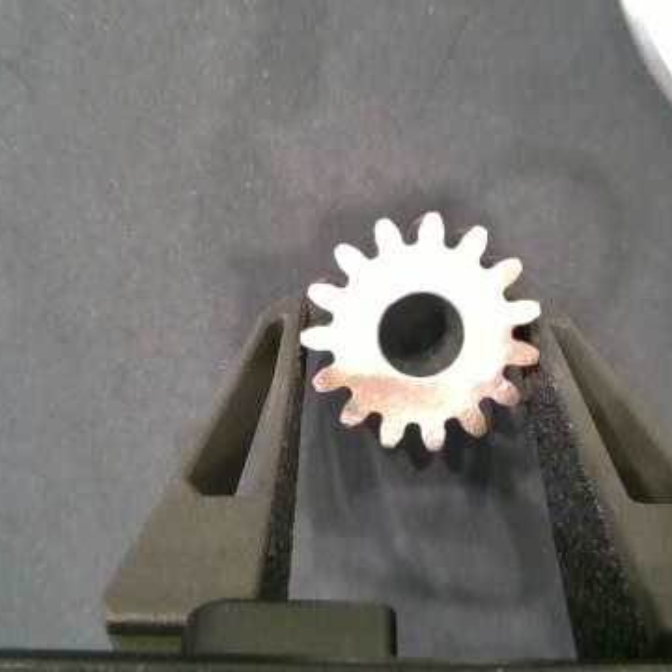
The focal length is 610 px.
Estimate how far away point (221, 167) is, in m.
0.135
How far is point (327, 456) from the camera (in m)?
0.145
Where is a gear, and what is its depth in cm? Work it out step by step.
Position in the image: (404, 379)
Endpoints: (301, 332), (512, 332)
Size in the image = 512 - 301 = 211 px
Actual size: about 3.9 cm
Distance from the camera = focal length * actual size / size in the image = 610 * 3.9 / 211 = 11.3 cm
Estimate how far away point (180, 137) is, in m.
0.134
